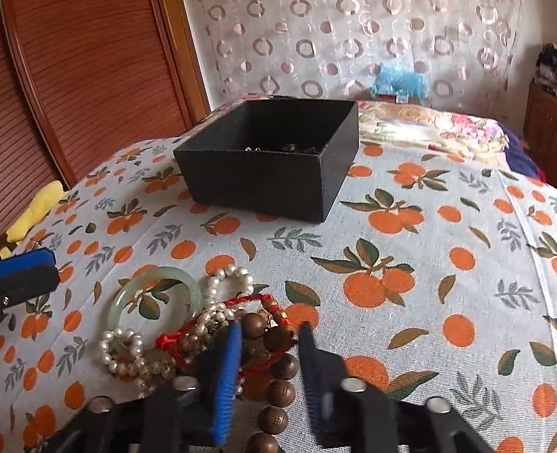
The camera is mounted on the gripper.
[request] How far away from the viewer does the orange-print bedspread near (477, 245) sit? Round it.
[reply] I'd estimate 17 centimetres.
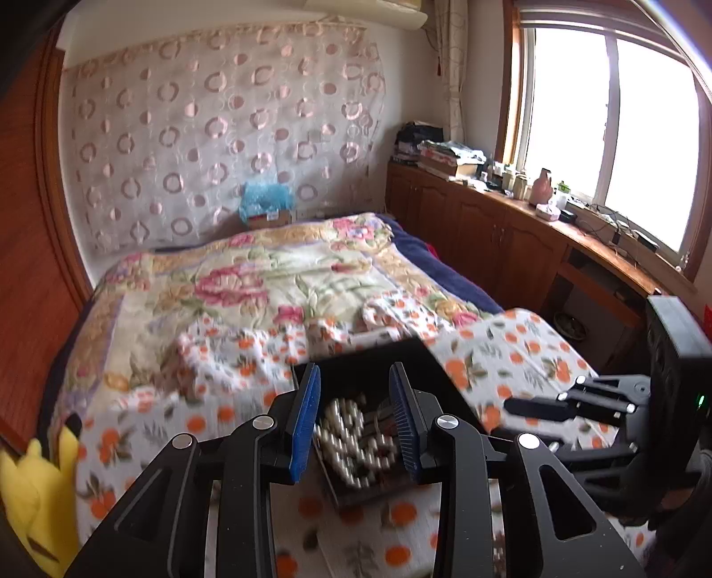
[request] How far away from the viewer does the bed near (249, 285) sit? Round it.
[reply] I'd estimate 90 centimetres.
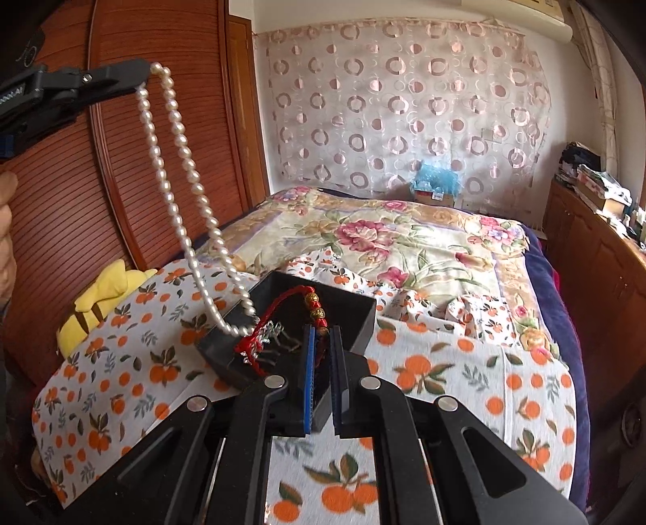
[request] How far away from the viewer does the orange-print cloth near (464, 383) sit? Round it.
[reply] I'd estimate 20 centimetres.
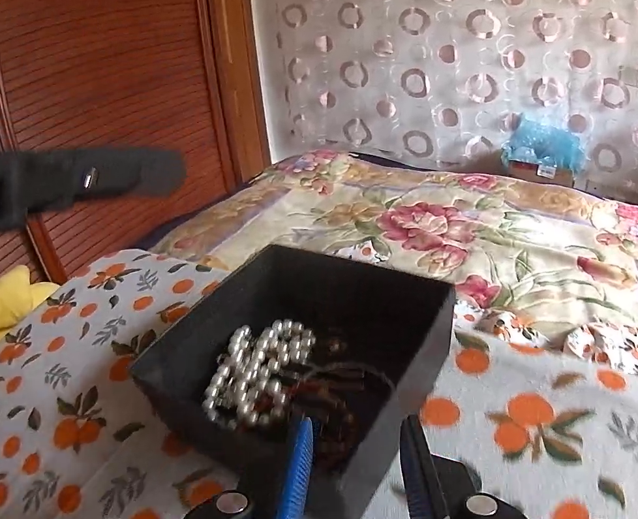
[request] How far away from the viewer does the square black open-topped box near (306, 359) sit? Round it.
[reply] I'd estimate 23 centimetres.
